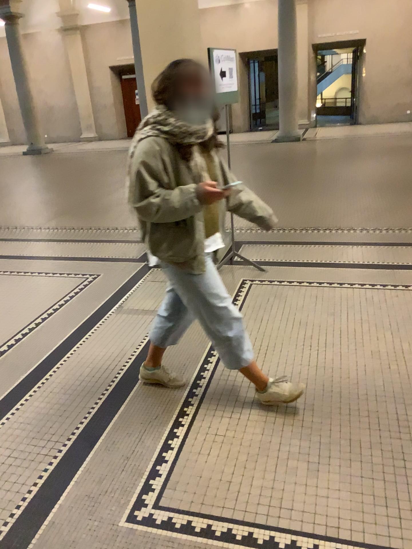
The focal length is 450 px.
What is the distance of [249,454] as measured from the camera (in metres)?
2.04

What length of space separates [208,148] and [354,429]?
148 cm

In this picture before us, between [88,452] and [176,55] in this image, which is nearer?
[88,452]

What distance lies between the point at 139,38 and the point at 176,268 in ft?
8.85

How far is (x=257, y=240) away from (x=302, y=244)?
1.57 feet

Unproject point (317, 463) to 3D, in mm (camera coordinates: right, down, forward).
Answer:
(486, 842, 1964)

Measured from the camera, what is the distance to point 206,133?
6.50 ft

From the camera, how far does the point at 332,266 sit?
399cm

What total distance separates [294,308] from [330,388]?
0.94 metres

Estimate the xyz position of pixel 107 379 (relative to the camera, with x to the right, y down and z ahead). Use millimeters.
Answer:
(-575, 654, 2676)

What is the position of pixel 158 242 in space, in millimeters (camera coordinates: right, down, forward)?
(-204, -115, 2004)

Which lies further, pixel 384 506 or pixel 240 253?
pixel 240 253

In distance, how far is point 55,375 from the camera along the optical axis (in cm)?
276

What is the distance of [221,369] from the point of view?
2676 millimetres

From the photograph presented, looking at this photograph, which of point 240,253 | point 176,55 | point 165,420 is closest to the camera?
point 165,420

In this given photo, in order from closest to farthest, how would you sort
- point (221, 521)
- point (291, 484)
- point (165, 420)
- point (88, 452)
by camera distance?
point (221, 521)
point (291, 484)
point (88, 452)
point (165, 420)

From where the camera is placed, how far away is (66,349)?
9.96 feet

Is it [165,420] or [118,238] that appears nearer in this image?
[165,420]

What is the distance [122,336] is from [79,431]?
0.92 m

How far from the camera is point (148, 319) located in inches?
132

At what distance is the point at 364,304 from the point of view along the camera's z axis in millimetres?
3291

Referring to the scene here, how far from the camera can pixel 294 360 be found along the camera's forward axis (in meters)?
2.72

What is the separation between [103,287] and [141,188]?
2.21 meters
